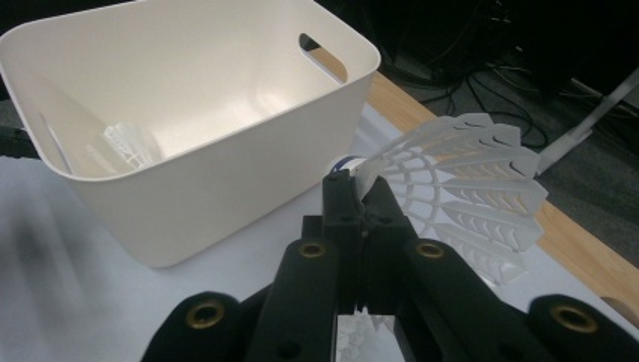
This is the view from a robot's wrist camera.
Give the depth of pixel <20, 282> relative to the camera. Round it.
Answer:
The estimated depth of pixel <20, 282> from the camera is 11 inches.
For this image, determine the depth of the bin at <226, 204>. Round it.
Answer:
The image puts the bin at <226, 204> at a depth of 10 inches.
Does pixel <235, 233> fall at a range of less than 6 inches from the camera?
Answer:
No.
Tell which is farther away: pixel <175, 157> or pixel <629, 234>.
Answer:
Between pixel <175, 157> and pixel <629, 234>, the greater distance from the camera belongs to pixel <629, 234>.
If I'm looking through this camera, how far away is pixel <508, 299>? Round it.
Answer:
The distance between the lens and pixel <508, 299> is 13 inches.
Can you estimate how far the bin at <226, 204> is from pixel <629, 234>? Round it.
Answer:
Measured point to point, pixel <629, 234> and the bin at <226, 204> are 61 inches apart.
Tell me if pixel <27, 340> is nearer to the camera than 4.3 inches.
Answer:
No.
